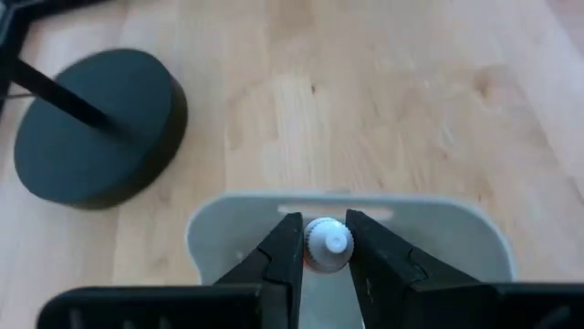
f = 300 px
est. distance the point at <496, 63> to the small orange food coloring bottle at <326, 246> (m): 0.219
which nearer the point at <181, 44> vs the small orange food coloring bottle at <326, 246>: small orange food coloring bottle at <326, 246>
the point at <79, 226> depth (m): 0.243
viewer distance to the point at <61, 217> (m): 0.249
